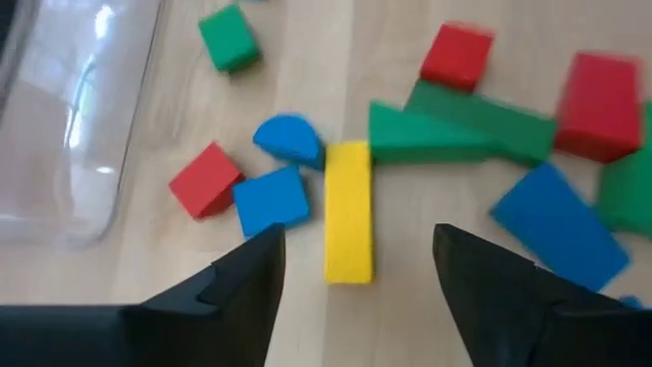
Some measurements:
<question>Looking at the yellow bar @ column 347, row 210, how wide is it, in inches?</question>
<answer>The real width of the yellow bar @ column 347, row 210 is roughly 1.0 inches.</answer>
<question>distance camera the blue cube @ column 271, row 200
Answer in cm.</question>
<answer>From the lens, the blue cube @ column 271, row 200 is about 17.4 centimeters away.</answer>
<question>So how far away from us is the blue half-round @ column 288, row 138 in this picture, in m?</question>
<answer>The z-distance from the camera to the blue half-round @ column 288, row 138 is 0.172 meters.</answer>
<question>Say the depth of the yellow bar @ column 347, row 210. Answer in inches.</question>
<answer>In camera coordinates, the yellow bar @ column 347, row 210 has a depth of 6.7 inches.</answer>
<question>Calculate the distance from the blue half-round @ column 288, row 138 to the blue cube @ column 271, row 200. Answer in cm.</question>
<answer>The actual distance between the blue half-round @ column 288, row 138 and the blue cube @ column 271, row 200 is close to 3.4 centimeters.</answer>
